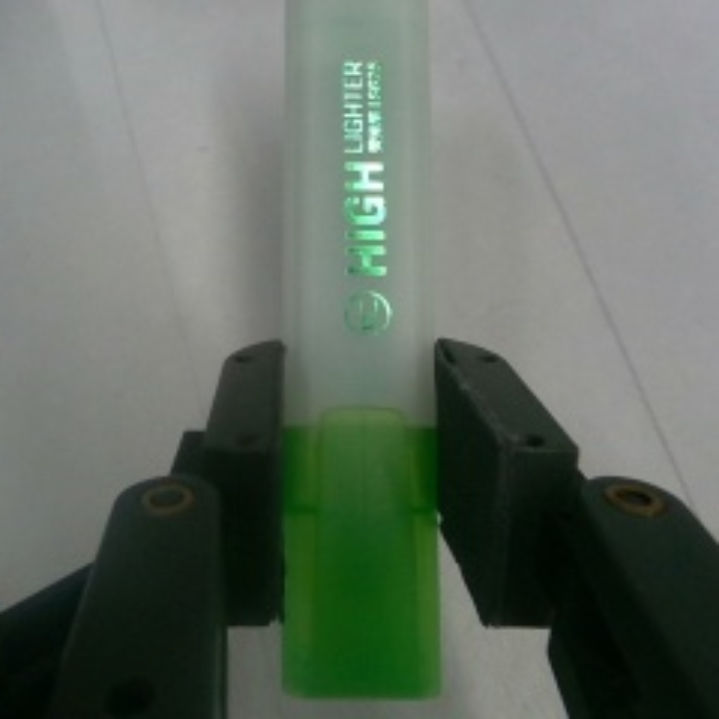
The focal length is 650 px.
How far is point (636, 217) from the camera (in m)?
0.150
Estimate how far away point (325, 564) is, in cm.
7.9
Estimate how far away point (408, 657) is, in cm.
7.8
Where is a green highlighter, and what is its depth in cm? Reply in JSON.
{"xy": [360, 564], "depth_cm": 7.9}
